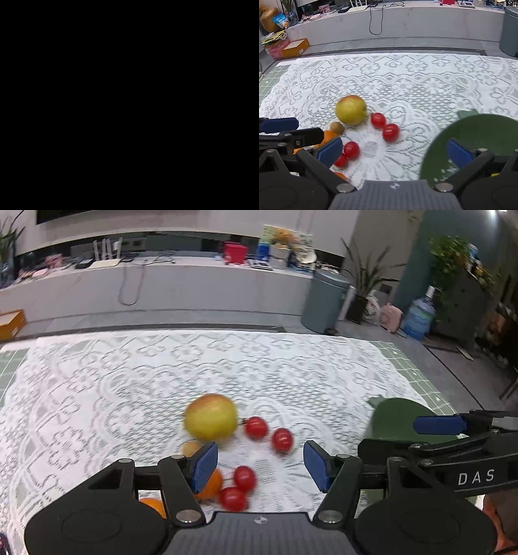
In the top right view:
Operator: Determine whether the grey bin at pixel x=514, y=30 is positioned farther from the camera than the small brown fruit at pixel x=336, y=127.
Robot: yep
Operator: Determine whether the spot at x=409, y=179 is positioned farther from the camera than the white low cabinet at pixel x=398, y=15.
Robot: nope
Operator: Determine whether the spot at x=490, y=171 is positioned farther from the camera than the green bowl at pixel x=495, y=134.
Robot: nope
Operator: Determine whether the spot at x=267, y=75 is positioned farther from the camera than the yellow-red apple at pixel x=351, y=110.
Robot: yep
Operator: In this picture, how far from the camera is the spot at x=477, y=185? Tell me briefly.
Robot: In camera coordinates, the spot at x=477, y=185 has a depth of 0.053 m.
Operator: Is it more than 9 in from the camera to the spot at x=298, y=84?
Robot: yep
